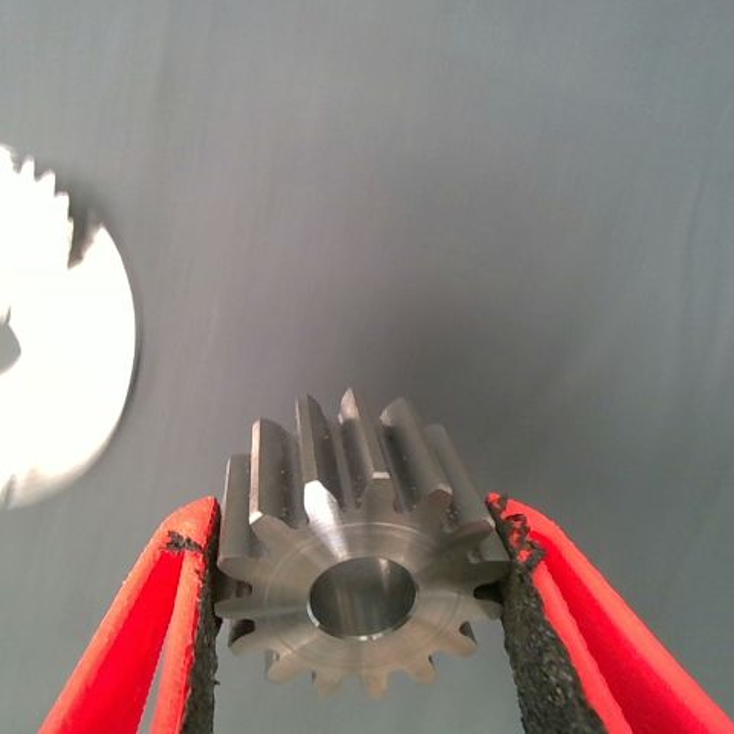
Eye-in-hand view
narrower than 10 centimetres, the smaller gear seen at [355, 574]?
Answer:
yes
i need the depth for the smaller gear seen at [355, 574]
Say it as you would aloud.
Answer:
nine centimetres
